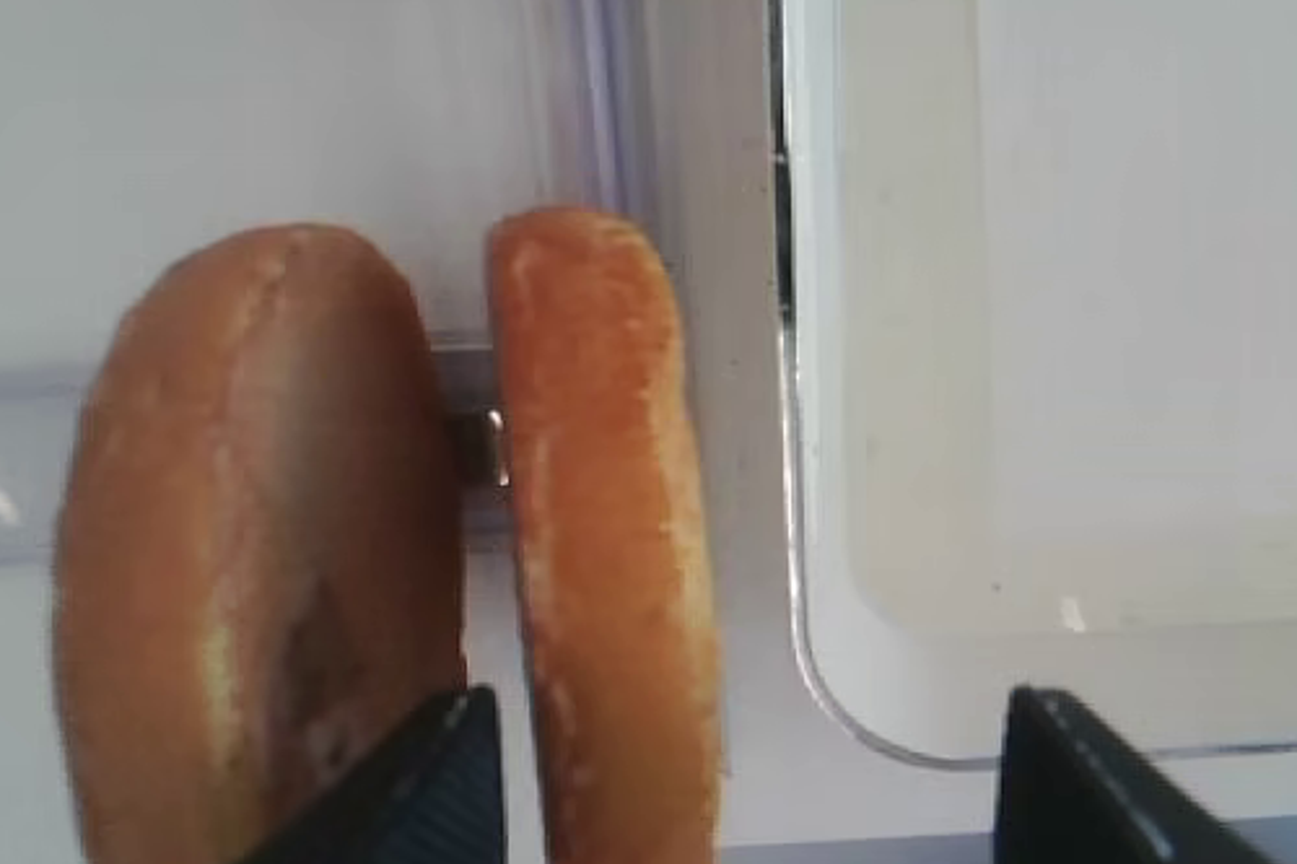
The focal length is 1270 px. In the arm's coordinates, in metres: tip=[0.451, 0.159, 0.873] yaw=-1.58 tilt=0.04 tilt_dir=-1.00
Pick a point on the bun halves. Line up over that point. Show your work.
Bun halves: at (603, 582)
Going straight down, the gripper lands at: (754, 729)
Offset right in the image ≈ -0.014 m
Offset up in the image ≈ 0.016 m
Image right, in the arm's axes = (cos(yaw), sin(yaw)) = (cos(-1.58), sin(-1.58)) = (-0.009, -1.000)
Image up, in the arm's axes = (-sin(yaw), cos(yaw)) = (1.000, -0.009)
Move = offset right × image right + offset up × image up = -0.014 × (-0.009, -1.000) + 0.016 × (1.000, -0.009) = (0.016, 0.014) m
Goal = tip + move = (0.451, 0.159) + (0.016, 0.014) = (0.467, 0.173) m
Length of the move = √(0.016² + 0.014²) = 0.021 m
Lined up already (within 0.02 m)? 0.021 ≥ 0.02, so no
